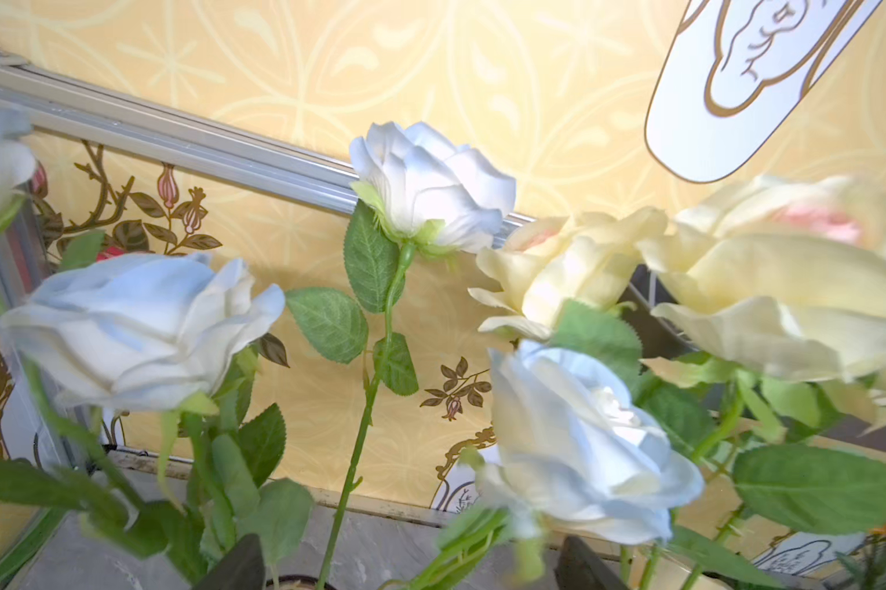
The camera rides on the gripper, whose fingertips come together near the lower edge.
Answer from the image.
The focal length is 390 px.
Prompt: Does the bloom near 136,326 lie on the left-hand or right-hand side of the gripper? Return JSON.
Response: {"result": "left"}

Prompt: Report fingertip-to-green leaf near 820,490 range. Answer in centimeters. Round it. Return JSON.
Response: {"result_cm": 17}

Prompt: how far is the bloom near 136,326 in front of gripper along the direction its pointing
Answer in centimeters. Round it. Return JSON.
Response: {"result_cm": 5}

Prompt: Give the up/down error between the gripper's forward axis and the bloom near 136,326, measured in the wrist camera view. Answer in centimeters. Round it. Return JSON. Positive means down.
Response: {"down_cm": -3}

